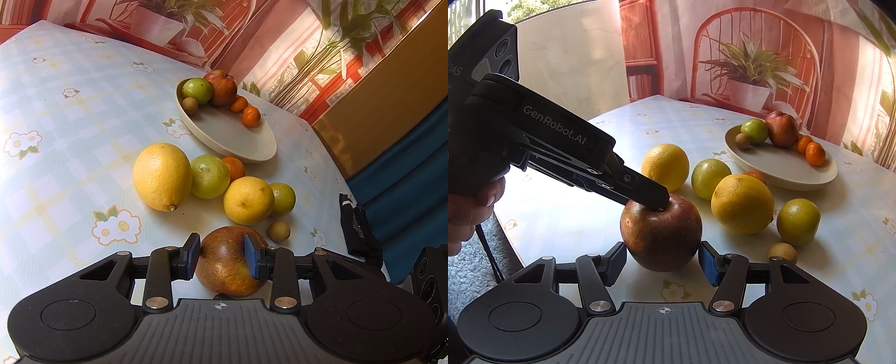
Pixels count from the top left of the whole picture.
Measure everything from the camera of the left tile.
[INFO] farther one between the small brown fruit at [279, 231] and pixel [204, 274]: the small brown fruit at [279, 231]
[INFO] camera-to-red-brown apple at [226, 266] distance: 141 mm
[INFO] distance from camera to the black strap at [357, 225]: 412 mm
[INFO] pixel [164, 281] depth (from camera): 72 mm
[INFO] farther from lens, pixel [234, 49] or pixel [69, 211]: pixel [234, 49]
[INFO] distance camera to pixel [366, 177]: 833 mm
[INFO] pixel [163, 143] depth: 187 mm
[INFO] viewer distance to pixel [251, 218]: 224 mm
